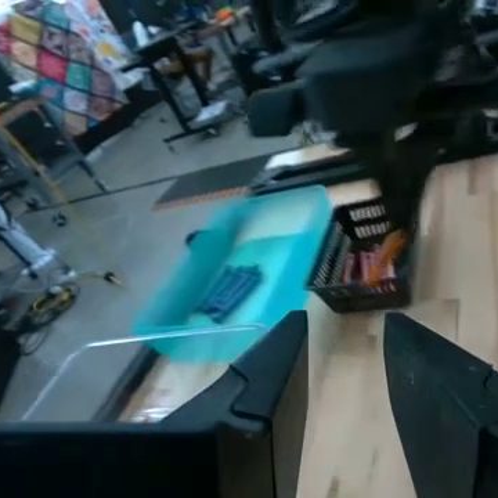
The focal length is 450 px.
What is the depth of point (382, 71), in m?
0.190
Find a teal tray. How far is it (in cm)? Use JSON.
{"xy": [264, 233], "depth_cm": 68.8}
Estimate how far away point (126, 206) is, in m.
3.714
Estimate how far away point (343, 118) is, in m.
0.209
